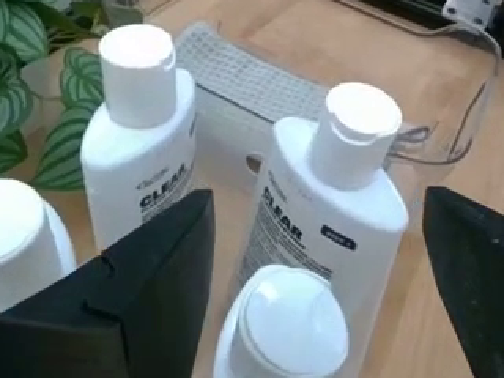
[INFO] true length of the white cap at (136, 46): 0.04 meters
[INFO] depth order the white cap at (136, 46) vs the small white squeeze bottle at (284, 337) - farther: the white cap
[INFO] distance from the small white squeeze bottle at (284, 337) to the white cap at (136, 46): 0.11 meters
